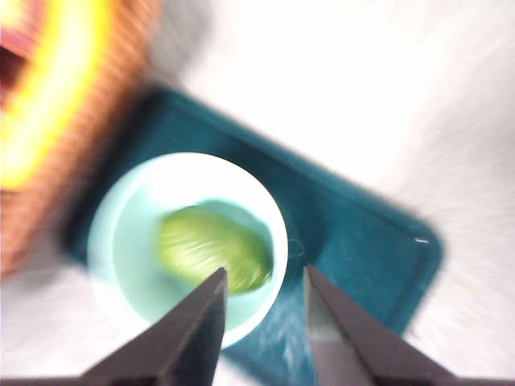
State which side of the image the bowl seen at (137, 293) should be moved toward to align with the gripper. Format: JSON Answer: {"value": "right"}
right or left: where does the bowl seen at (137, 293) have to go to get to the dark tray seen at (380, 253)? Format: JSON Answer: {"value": "right"}
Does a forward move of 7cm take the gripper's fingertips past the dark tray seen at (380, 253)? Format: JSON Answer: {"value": false}
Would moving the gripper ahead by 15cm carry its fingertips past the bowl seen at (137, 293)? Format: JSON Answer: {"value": true}
